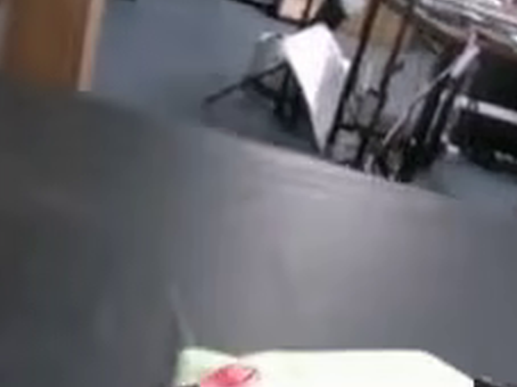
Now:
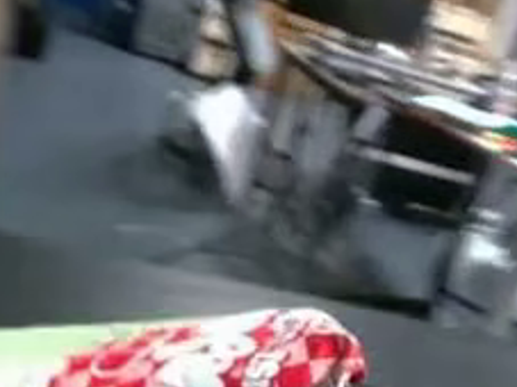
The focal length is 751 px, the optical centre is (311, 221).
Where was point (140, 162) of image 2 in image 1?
[229, 100]
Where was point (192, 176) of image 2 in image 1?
[279, 114]
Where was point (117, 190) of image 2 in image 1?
[206, 125]
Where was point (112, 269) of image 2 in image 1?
[240, 149]
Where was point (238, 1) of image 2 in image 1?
out of view
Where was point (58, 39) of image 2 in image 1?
out of view
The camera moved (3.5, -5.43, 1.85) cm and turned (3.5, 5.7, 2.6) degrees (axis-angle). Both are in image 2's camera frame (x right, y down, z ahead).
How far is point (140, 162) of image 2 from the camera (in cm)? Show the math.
Match in image 1: (229, 100)
Lens distortion: small
Without the rotation = (229, 100) rotated by (-3.5, -5.7, -2.6) degrees = (149, 151)
Disparity in y = 151 - 162 = -11 px
Pixels from centre = 151 - 221 = -70 px
Depth = (focal length × move down - pixels from centre × move ahead) / disparity = (751 × (-5.43) - (-70) × 1.85) / (-11) = (-4077.93 - (-129.5)) / (-11) = -3948.43 / (-11) = 358.9 cm
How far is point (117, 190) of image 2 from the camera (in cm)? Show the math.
Match in image 1: (206, 125)
Lens distortion: small
Without the rotation = (206, 125) rotated by (-3.5, -5.7, -2.6) degrees = (126, 177)
Disparity in y = 177 - 190 = -13 px
Pixels from centre = 177 - 221 = -44 px
Depth = (focal length × move down - pixels from centre × move ahead) / disparity = (751 × (-5.43) - (-44) × 1.85) / (-13) = (-4077.93 - (-81.4)) / (-13) = -3996.53 / (-13) = 307.4 cm
